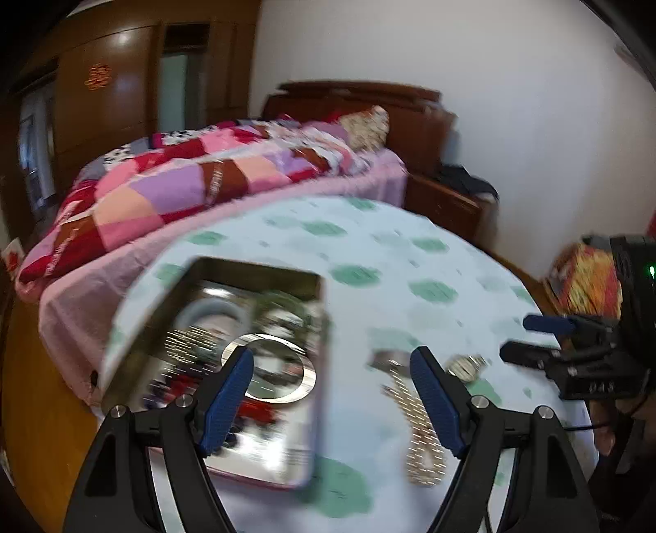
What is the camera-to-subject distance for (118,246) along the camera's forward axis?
1.770 ft

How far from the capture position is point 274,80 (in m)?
2.24

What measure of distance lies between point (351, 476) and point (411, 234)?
39.0cm

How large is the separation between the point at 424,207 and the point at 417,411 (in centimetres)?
146.5

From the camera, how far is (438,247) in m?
0.41

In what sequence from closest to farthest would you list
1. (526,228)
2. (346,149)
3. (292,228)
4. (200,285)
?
1. (200,285)
2. (292,228)
3. (346,149)
4. (526,228)

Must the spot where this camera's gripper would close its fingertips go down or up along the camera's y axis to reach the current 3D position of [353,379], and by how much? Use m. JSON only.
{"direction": "down", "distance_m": 0.052}

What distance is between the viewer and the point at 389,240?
0.41 meters

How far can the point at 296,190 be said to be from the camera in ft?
3.22

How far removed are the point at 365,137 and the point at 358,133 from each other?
57 millimetres

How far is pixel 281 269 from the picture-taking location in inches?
10.04

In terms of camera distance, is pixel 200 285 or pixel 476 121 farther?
pixel 476 121

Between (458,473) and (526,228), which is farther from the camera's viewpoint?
(526,228)

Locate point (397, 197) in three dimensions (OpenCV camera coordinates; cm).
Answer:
(40.8, -52.4, 144.8)

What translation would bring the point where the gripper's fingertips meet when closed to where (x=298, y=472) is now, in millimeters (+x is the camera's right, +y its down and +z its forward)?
(-22, 98, 9)

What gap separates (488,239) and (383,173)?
3.040ft

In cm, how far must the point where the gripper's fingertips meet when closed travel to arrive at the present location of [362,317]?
14.9

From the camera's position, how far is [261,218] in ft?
1.37

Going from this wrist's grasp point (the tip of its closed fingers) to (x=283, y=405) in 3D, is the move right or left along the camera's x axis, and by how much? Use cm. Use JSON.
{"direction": "left", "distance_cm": 3.7}

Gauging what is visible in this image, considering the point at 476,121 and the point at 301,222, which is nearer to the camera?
the point at 301,222

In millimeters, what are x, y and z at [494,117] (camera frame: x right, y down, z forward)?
(1081, -1087, 1132)

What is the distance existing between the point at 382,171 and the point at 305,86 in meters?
1.46

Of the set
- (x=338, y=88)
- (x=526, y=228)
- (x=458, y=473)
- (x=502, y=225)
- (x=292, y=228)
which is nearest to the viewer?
(x=458, y=473)

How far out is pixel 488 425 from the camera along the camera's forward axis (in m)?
0.06

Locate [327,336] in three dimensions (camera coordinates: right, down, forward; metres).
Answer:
(-0.003, 0.054, 0.252)

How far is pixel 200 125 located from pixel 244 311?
3.27 meters

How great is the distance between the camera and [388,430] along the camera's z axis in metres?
0.18
